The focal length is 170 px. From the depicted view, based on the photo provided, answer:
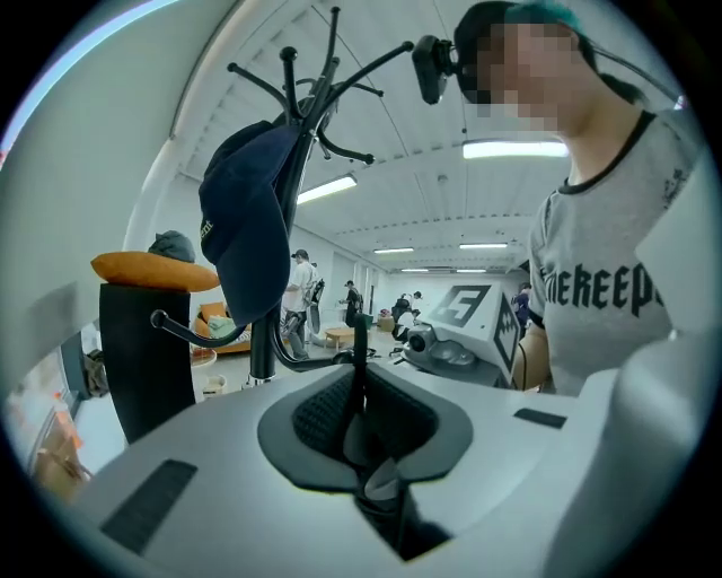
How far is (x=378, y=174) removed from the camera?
2.148m

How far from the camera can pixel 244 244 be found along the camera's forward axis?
0.467ft

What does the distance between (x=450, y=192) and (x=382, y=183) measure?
1.120 meters

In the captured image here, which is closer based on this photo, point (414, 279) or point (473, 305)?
point (473, 305)

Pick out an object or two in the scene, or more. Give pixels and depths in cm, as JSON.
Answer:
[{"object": "dark blue cap", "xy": [244, 226], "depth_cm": 14.0}]

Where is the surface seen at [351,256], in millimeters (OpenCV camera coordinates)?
(-217, -873, 5253)

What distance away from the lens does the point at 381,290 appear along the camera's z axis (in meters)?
5.305

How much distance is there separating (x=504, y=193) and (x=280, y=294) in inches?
135.65

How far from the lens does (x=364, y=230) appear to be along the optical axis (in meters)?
4.208

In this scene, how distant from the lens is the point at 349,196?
9.338 feet

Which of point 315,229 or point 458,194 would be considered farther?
point 315,229

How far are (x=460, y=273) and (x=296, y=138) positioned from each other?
5.954 metres

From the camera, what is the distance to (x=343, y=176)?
1848mm

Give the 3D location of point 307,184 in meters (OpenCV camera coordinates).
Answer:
(-0.843, -1.661, 2.517)

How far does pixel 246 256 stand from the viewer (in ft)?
0.474

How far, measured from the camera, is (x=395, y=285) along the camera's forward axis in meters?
5.309

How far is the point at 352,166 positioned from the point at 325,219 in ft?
6.025

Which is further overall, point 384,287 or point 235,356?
point 384,287
